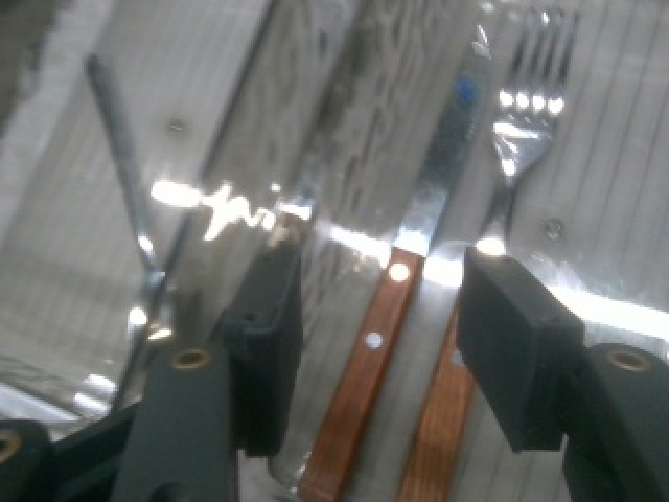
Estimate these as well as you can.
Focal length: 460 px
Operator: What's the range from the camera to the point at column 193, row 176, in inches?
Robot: The camera is 8.6 in from the point at column 193, row 176.
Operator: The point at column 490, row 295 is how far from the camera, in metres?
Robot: Somewhere near 0.085 m.
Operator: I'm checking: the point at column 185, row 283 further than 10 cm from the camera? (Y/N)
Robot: Y
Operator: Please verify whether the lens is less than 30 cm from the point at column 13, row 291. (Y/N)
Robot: Y
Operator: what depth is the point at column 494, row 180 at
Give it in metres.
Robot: Depth: 0.186 m.
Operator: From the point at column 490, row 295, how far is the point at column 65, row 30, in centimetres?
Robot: I'd say 26.6 cm.
